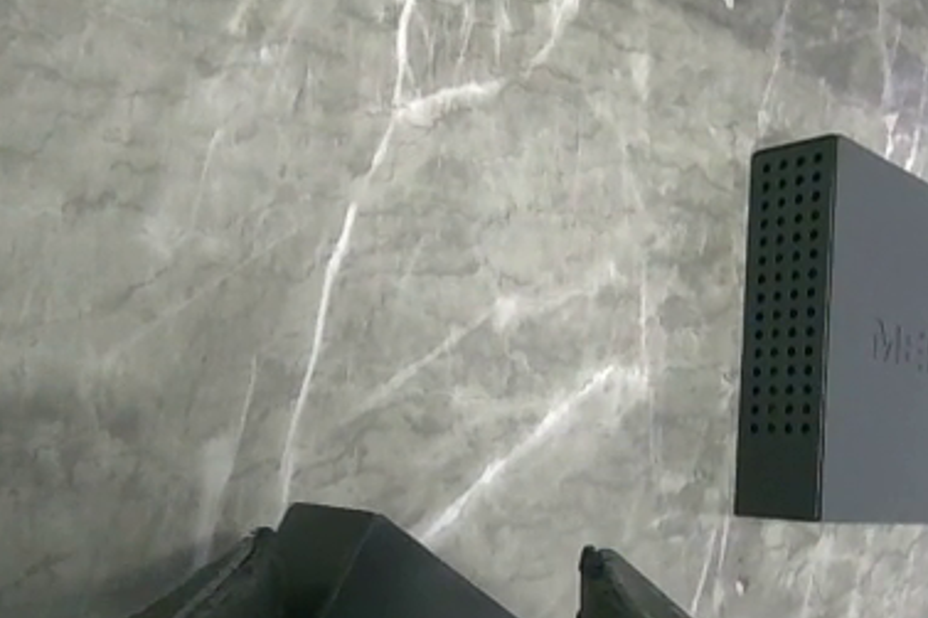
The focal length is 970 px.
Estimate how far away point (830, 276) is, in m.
0.242
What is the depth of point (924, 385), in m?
0.279
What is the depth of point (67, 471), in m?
0.144
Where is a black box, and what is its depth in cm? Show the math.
Location: (894, 306)
Edges: (886, 521), (903, 170)
Size in the image = √((903 − 886)² + (521 − 170)²) = 351 px
Physical size ≈ 9.7 cm
Distance = focal length × physical size / size in the image = 970 × 9.7 / 351 = 26.8 cm
